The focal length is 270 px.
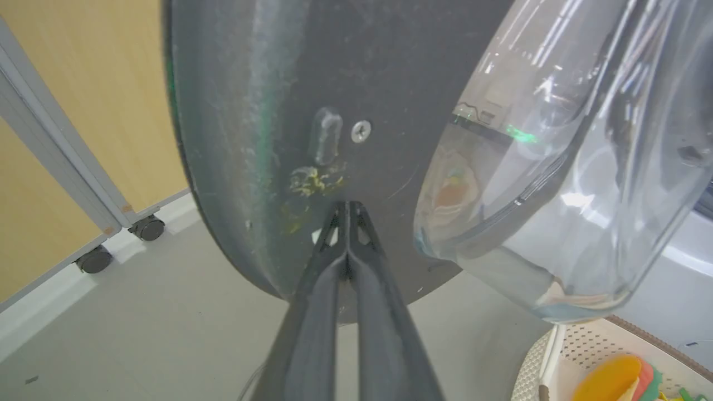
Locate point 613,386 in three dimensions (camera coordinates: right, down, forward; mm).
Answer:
(416, 309, 397)

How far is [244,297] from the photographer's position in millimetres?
601

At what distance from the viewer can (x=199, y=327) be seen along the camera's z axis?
21.62 inches

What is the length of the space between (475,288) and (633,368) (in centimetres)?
28.4

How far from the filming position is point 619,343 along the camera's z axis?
1.365ft

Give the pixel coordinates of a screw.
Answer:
(361, 131)

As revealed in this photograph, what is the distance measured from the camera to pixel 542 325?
21.74 inches

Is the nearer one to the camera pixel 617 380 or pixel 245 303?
pixel 617 380

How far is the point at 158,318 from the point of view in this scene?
55.9 cm

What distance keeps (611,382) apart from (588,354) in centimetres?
5.4

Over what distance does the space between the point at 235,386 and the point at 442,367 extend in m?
0.378

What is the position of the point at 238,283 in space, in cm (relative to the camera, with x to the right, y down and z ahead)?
(-26.2, 20.6, 61.8)

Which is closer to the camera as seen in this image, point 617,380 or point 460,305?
point 617,380

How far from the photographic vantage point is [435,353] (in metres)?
0.525

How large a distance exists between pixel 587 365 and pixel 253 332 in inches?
25.01

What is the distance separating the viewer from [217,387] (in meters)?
0.471

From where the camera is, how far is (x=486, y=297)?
603 mm
